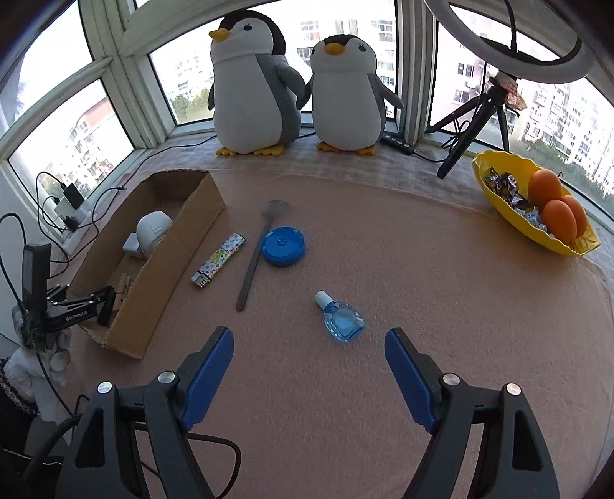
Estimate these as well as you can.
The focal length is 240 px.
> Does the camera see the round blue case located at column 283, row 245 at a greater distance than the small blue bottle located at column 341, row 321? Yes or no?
yes
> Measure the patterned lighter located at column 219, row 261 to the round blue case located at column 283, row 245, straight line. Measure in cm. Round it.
8 cm
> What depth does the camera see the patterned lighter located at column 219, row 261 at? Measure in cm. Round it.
27 cm
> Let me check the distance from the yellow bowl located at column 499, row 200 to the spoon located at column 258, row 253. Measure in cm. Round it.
32 cm
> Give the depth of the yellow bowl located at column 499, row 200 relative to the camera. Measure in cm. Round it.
22 cm
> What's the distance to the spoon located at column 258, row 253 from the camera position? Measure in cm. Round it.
27 cm
